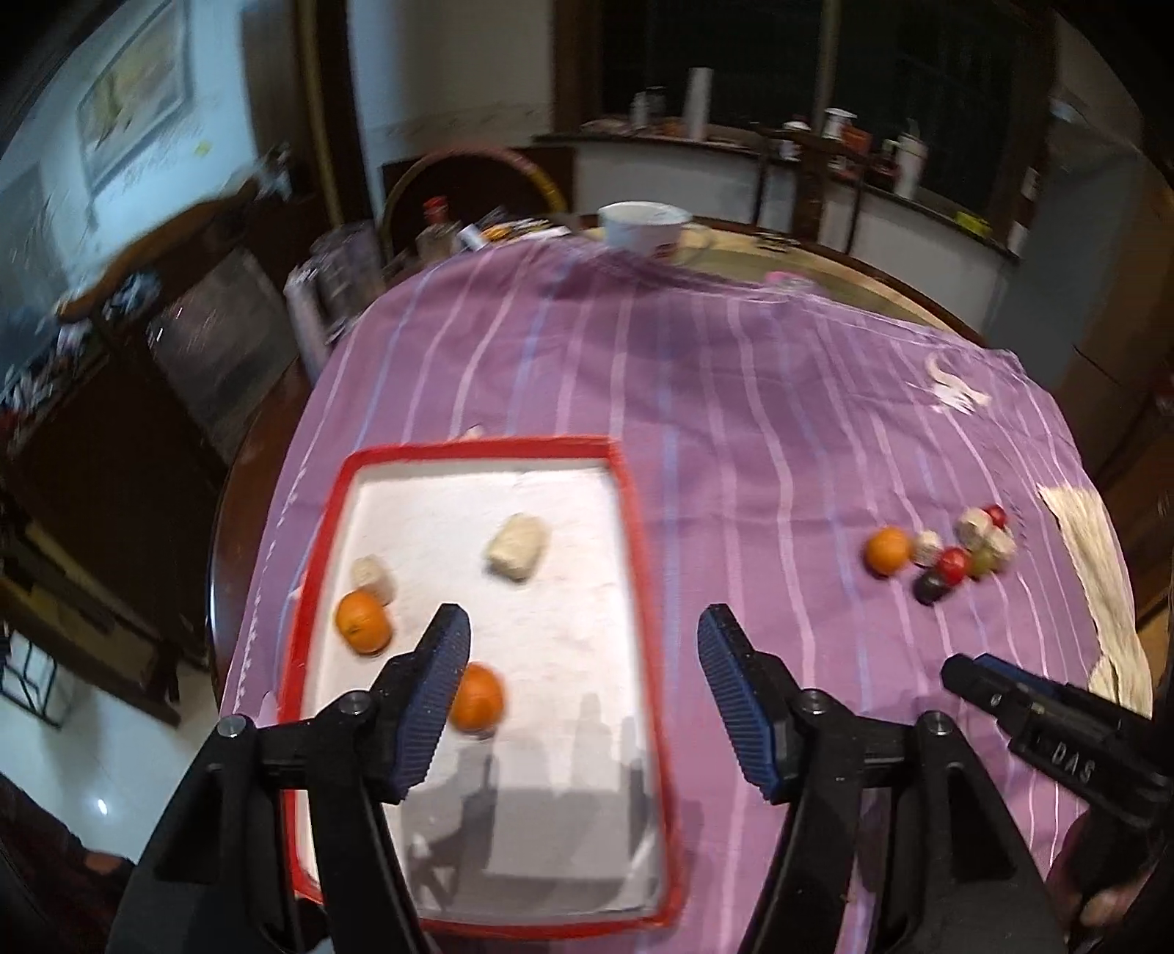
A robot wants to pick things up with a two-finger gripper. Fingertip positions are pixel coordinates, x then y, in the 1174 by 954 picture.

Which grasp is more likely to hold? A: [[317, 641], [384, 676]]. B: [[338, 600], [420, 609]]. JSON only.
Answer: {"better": "B", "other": "slips"}

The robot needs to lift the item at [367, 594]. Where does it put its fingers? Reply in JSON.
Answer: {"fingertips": [[345, 675], [406, 555]]}

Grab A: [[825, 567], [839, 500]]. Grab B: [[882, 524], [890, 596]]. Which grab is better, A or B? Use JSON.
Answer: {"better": "B", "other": "misses"}

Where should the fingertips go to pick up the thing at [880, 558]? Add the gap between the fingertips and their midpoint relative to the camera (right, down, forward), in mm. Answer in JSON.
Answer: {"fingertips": [[859, 531], [906, 583]], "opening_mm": 55, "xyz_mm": [216, 46, 272]}

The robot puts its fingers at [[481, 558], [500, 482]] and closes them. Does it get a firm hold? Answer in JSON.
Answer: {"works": false, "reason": "finger_hits_object"}

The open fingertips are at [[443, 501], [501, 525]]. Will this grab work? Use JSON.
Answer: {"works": false, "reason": "misses"}

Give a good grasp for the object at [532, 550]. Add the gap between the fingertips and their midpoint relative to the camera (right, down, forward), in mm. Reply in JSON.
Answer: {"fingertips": [[488, 539], [554, 569]], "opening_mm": 48, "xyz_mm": [-40, 37, 278]}

